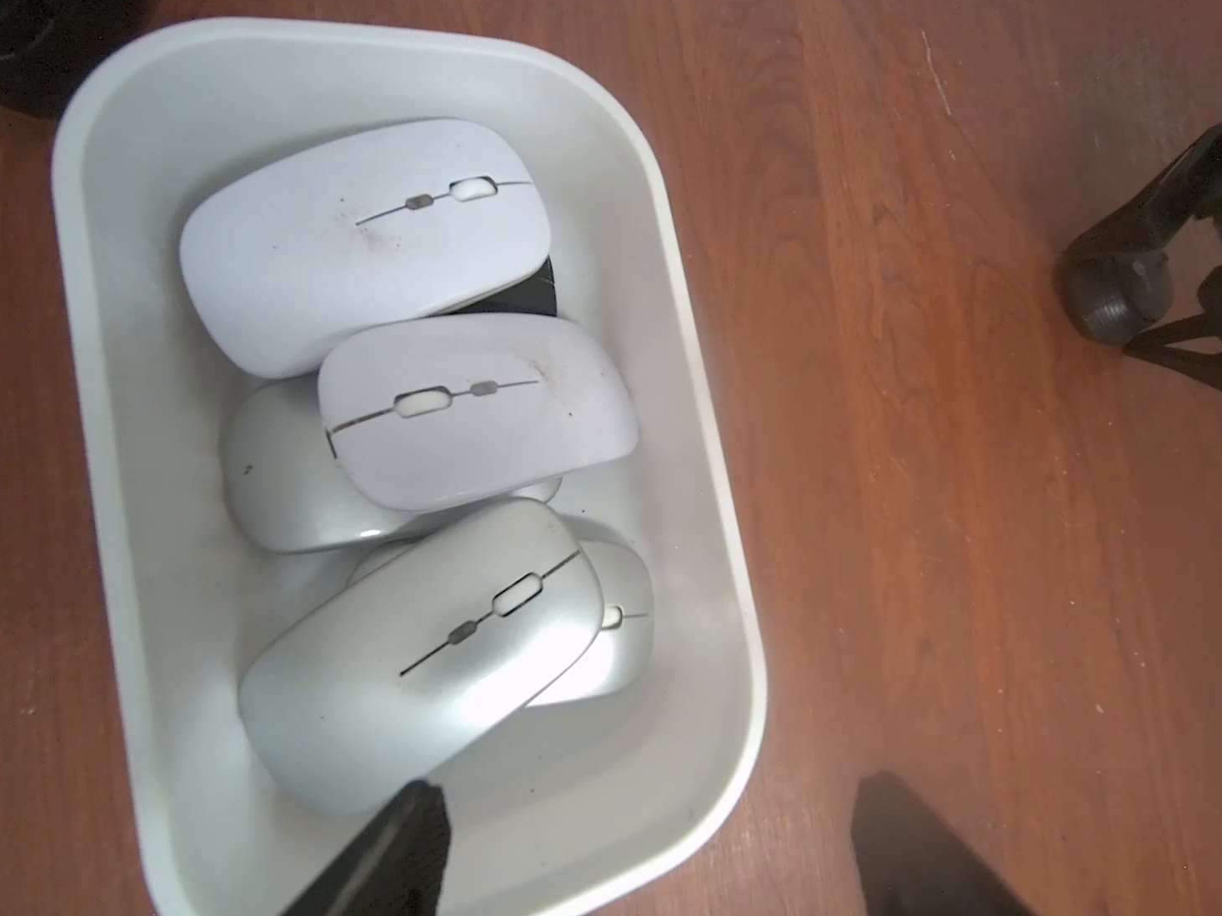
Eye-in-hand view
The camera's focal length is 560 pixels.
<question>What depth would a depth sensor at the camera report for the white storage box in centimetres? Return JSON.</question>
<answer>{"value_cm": 19.8}</answer>
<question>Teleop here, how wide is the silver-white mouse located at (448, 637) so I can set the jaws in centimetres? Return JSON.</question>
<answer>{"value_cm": 5.7}</answer>
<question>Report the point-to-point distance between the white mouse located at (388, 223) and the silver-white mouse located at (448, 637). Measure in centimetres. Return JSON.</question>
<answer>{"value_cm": 12.0}</answer>
